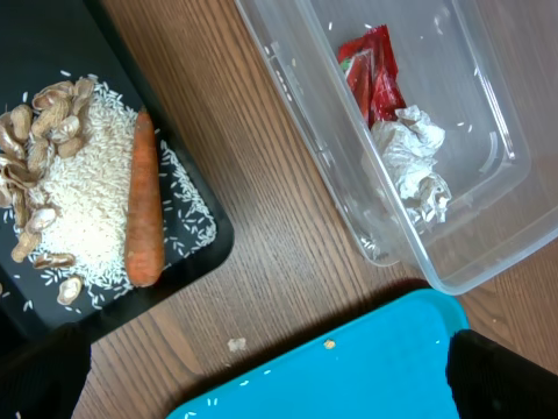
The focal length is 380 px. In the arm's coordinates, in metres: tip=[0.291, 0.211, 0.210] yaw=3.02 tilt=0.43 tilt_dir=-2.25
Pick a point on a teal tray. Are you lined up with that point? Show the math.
Teal tray: at (376, 377)
Spot straight below the gripper: (206, 228)
Error right in the picture ≈ 0.158 m
Error up in the picture ≈ -0.146 m
Picture right, in the arm's axes = (cos(yaw), sin(yaw)) = (cos(3.02), sin(3.02)) = (-0.993, 0.121)
Picture up, in the arm's axes = (-sin(yaw), cos(yaw)) = (-0.121, -0.993)
Move = error right * picture right + error up * picture up = 0.158 * (-0.993, 0.121) + (-0.146) * (-0.121, -0.993) = (-0.139, 0.164) m
Target = tip + move = (0.291, 0.211) + (-0.139, 0.164) = (0.152, 0.375) m
Length of the move = sqrt((-0.139)^2 + 0.164^2) = 0.215 m
Lined up (within 0.02 m)? 0.215 >= 0.02, so no
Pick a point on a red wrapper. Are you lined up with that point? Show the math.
Red wrapper: at (367, 63)
Spot straight below the gripper: (206, 228)
Error right in the picture ≈ 0.121 m
Error up in the picture ≈ 0.130 m
Picture right, in the arm's axes = (cos(yaw), sin(yaw)) = (cos(3.02), sin(3.02)) = (-0.993, 0.121)
Picture up, in the arm's axes = (-sin(yaw), cos(yaw)) = (-0.121, -0.993)
Move = error right * picture right + error up * picture up = 0.121 * (-0.993, 0.121) + 0.130 * (-0.121, -0.993) = (-0.136, -0.114) m
Target = tip + move = (0.291, 0.211) + (-0.136, -0.114) = (0.155, 0.097) m
Length of the move = sqrt((-0.136)^2 + (-0.114)^2) = 0.177 m
Lined up (within 0.02 m)? 0.177 >= 0.02, so no
